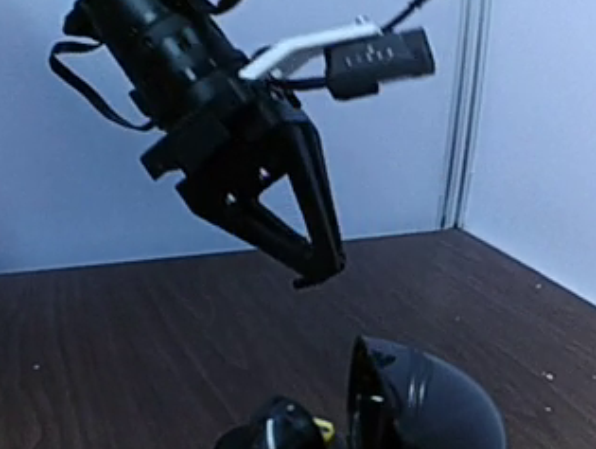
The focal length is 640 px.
Farther one, the spot at pixel (379, 432) or the spot at pixel (12, 389)? Answer: The spot at pixel (12, 389), by depth.
the camera and the spot at pixel (144, 395) less than 40 centimeters apart? Answer: no
Of the spot at pixel (195, 402) and the spot at pixel (470, 341), which one is farther from the camera? Answer: Looks like the spot at pixel (470, 341).
Compute the depth of the spot at pixel (460, 438) in camera coordinates. Answer: Its depth is about 7.5 centimeters.
Give me the range from the camera to the spot at pixel (405, 233). Answer: The camera is 95.6 centimeters from the spot at pixel (405, 233).
Could you tell me how far apart the spot at pixel (144, 395) and the spot at pixel (195, 402) really are? Answer: It's about 4.2 centimeters.
